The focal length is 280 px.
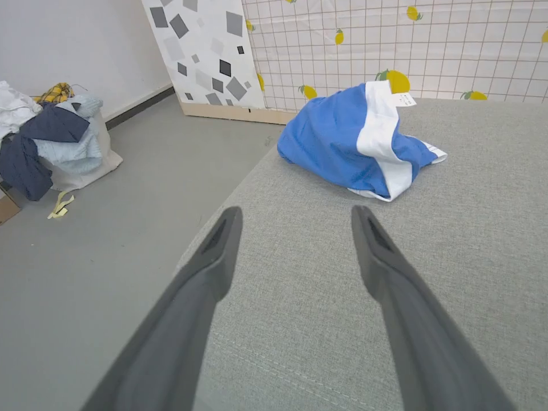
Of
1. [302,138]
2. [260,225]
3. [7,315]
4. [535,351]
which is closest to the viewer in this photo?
[535,351]

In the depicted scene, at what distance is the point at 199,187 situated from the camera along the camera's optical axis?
107.1 centimetres

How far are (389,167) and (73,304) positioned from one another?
89.9 cm

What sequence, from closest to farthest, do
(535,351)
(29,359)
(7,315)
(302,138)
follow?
(535,351)
(302,138)
(29,359)
(7,315)

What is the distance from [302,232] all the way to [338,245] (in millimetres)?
44

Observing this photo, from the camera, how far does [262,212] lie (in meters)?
0.35

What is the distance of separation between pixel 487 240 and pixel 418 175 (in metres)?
0.11

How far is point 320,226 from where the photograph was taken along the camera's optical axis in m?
0.31

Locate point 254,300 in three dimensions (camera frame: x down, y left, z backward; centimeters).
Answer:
(9.1, 1.8, -27.2)

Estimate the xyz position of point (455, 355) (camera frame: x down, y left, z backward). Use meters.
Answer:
(0.032, -0.039, -0.058)

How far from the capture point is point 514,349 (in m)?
0.19

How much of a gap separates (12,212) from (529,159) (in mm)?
1664

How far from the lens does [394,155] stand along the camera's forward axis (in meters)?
0.27

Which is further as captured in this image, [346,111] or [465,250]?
[346,111]

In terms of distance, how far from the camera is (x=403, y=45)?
2.797ft

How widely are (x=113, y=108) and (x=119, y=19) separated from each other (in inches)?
19.44

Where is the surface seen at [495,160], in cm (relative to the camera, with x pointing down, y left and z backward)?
(-5.4, -26.3, -31.2)

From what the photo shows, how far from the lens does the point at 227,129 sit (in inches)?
54.59

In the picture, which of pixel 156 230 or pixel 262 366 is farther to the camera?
pixel 156 230

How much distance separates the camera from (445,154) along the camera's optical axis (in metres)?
0.33

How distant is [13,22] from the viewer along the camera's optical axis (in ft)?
3.81

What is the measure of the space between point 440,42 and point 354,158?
79.3 centimetres

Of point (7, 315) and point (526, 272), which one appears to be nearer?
point (526, 272)
